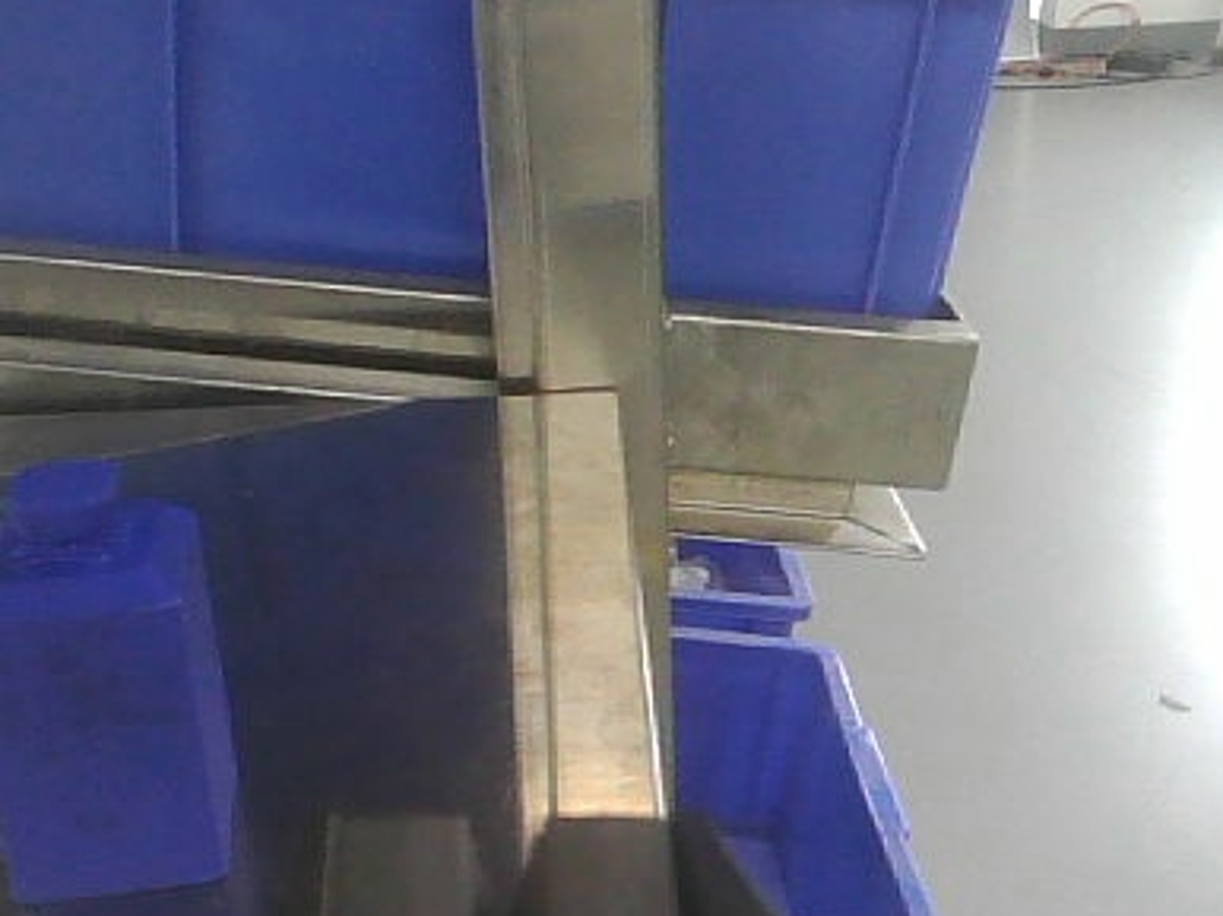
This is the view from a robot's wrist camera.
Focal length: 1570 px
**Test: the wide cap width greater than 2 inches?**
nope

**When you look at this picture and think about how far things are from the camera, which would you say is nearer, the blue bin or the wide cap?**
wide cap

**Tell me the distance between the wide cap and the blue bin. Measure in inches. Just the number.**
39.1

